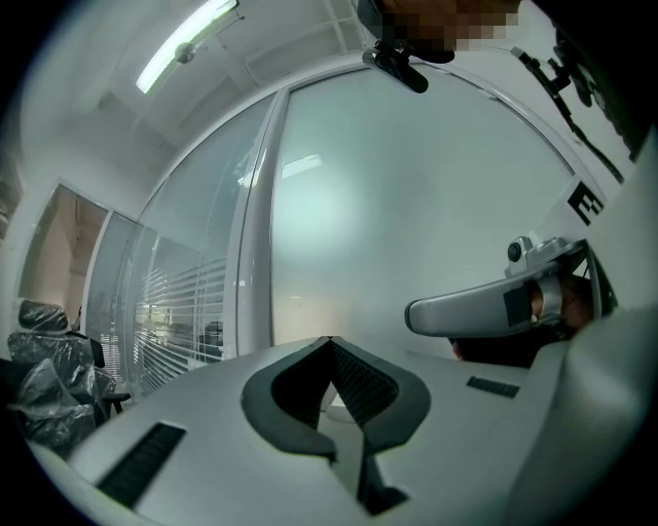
Q1. Please report the distance between the lens and the white door frame post at x=256, y=226. Answer in cm.
A1. 26.8 cm

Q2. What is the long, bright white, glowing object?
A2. It is a ceiling light.

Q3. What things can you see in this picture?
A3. There is a dark-tipped gripper, a frosted glass panel, a glass partition with striped lower panes, a plastic-covered chair, a ceiling light and part of a person holding a grey device.

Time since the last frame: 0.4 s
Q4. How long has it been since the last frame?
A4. It has been 0.4 s since the last frame.

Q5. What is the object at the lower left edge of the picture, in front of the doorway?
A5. It is an office chair wrapped in clear plastic.

Q6. Quick one: depth of the surface at x=268, y=308? Answer in cm.
A6. 24.3 cm

